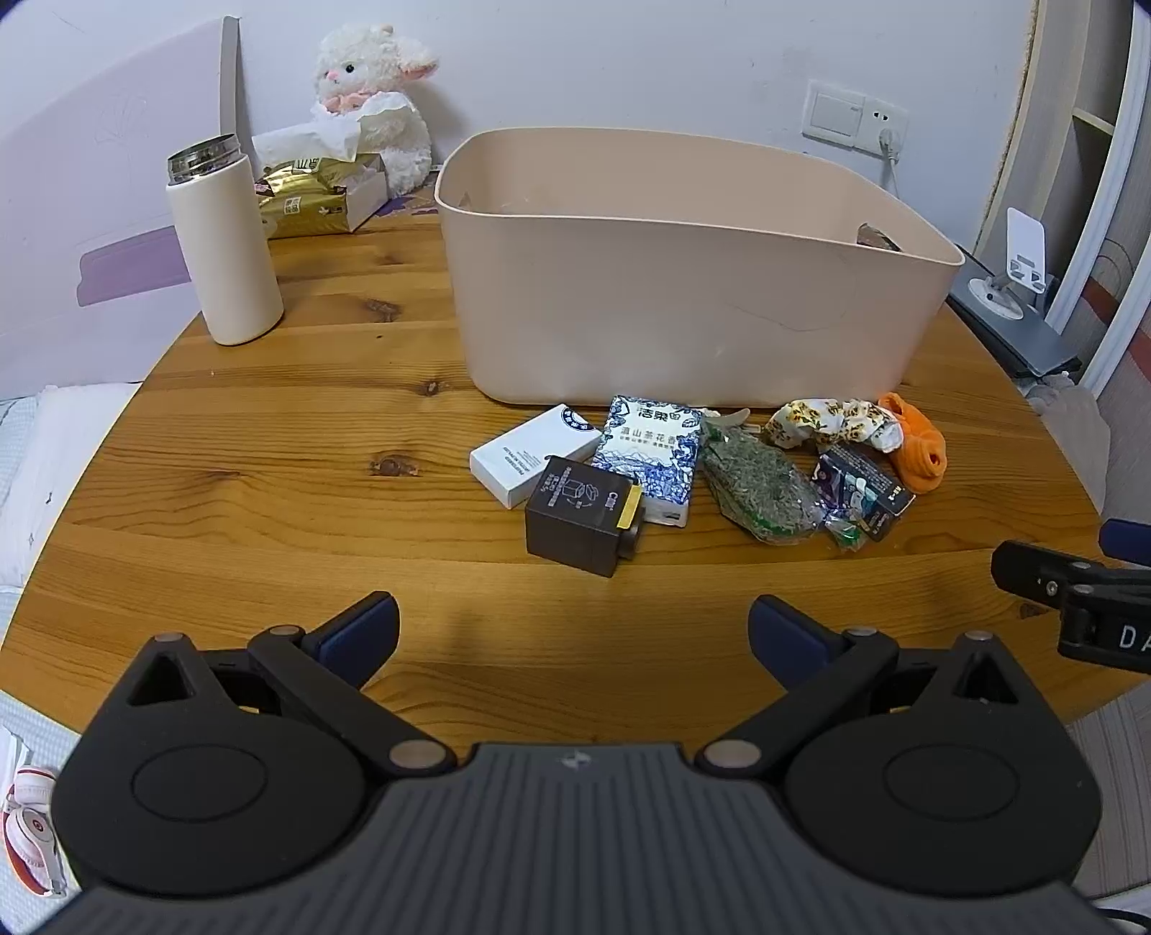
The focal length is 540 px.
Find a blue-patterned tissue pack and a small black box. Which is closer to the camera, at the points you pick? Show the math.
Blue-patterned tissue pack: at (649, 443), depth ≈ 25.1 cm
Small black box: at (585, 514), depth ≈ 21.0 cm
Compare the depths: 21.0 < 25.1
Answer: small black box
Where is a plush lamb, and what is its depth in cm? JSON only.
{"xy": [365, 66], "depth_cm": 44.1}
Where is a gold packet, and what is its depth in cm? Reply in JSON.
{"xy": [306, 196], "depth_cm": 44.6}
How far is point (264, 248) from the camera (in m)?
0.321
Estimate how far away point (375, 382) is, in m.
0.310
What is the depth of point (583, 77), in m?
0.556
